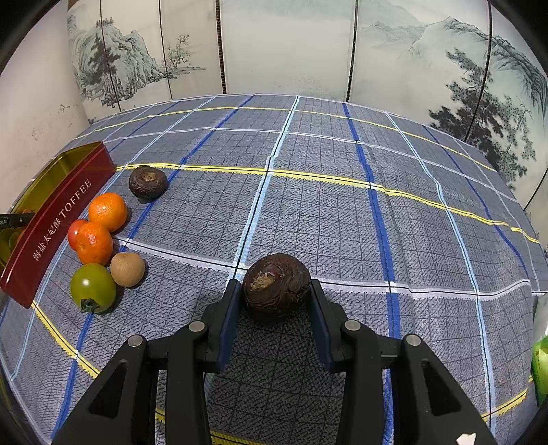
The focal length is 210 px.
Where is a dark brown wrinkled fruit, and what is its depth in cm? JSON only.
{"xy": [274, 291], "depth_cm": 10.1}
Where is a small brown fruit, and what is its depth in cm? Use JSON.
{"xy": [127, 269], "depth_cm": 11.7}
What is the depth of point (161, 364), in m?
0.06
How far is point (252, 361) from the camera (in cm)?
10.0
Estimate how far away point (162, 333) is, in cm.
10.8
